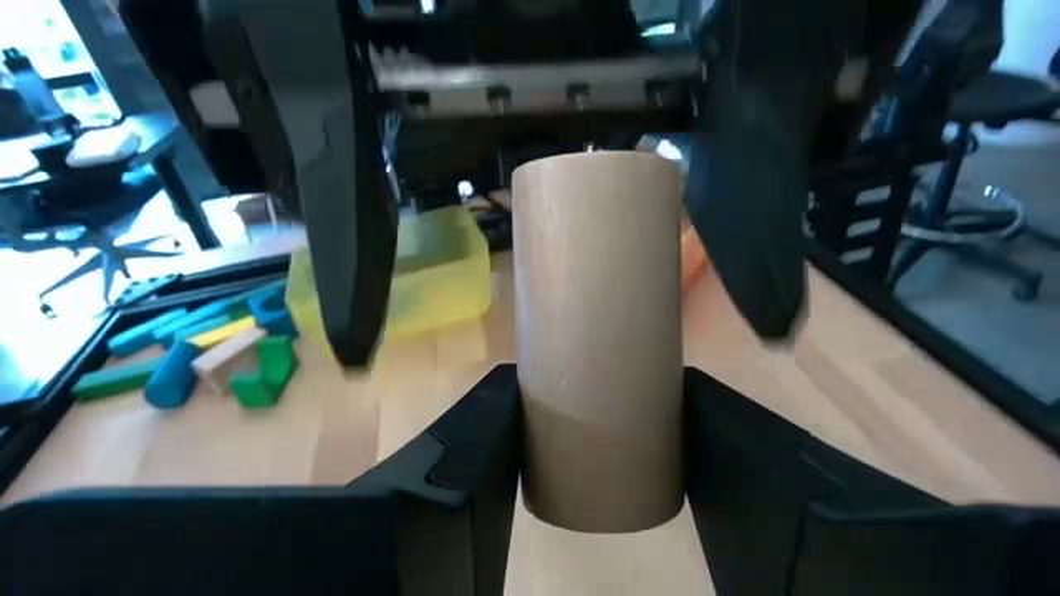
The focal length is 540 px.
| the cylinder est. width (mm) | 28 |
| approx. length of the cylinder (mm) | 60 |
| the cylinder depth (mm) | 85 |
